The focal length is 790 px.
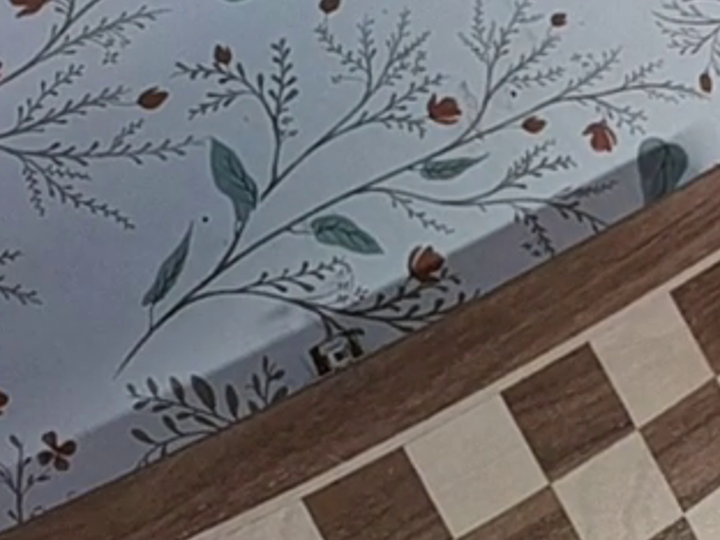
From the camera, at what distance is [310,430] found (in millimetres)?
207

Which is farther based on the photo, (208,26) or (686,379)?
(208,26)

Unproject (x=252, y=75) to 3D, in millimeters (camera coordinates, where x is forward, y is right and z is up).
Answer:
(254, -36, 64)

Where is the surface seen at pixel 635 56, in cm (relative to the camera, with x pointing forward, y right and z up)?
(26.7, 10.0, 7.7)

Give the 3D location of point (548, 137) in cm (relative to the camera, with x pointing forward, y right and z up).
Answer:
(25.7, 6.3, 4.5)

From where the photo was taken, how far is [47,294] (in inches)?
9.18

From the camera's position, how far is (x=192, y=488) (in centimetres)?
20.2

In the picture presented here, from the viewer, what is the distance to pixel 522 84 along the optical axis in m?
0.261

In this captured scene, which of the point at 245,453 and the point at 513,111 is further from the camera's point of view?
the point at 513,111

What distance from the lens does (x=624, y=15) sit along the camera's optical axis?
0.271 m

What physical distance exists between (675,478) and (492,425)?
0.057 metres

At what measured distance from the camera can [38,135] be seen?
24.3 centimetres

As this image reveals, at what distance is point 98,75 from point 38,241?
5.9 centimetres

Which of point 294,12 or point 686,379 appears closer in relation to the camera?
point 686,379

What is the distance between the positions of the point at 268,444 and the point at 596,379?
0.305 ft

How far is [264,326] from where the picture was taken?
0.237m

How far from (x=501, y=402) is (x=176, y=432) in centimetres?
9.6

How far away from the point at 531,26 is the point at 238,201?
0.121m

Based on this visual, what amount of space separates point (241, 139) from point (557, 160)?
10.5cm

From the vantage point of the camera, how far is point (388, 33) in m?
0.261

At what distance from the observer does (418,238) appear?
246 millimetres
